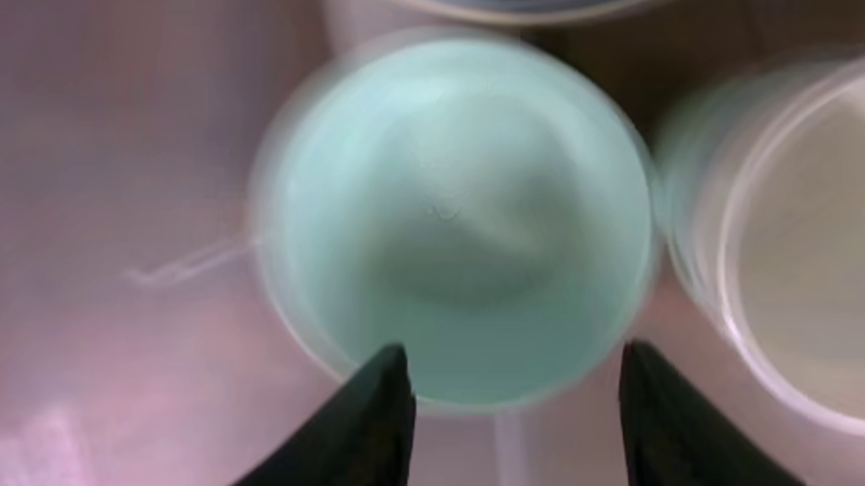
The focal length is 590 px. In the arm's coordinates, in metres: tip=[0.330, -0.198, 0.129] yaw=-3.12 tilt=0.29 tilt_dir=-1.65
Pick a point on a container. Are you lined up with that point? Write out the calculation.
Container: pixel (454, 210)
Where the gripper would land: (509, 191)
Error right in the picture ≈ -0.022 m
Error up in the picture ≈ -0.008 m
Picture right, in the arm's axes = (cos(yaw), sin(yaw)) = (cos(-3.12), sin(-3.12)) = (-1.000, -0.022)
Picture up, in the arm's axes = (-sin(yaw), cos(yaw)) = (0.022, -1.000)
Move = error right × picture right + error up × picture up = -0.022 × (-1.000, -0.022) + (-0.008) × (0.022, -1.000) = (0.022, 0.008) m
Goal = tip + move = (0.330, -0.198) + (0.022, 0.008) = (0.352, -0.190) m
Distance to move = √(0.022² + 0.008²) = 0.023 m
Lined up (within 0.02 m)? 0.023 ≥ 0.02, so no
